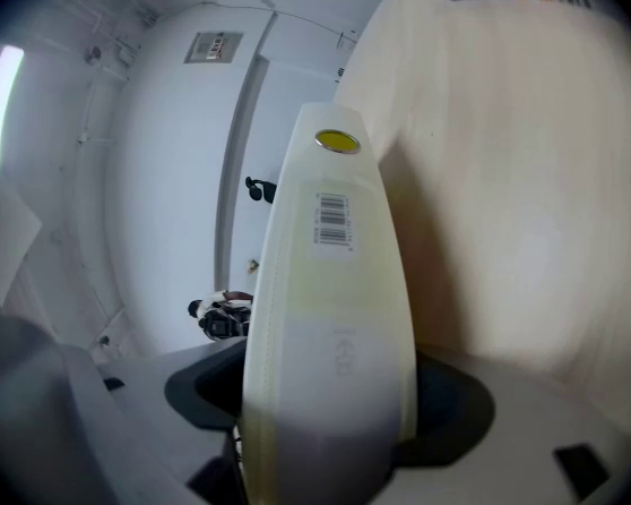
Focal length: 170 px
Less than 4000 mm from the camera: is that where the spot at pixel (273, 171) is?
yes
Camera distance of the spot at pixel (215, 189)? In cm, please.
152.3
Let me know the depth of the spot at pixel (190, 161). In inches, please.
53.5
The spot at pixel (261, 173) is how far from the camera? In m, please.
1.676
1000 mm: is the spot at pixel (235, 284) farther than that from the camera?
yes
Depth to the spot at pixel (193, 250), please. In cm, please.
170.7
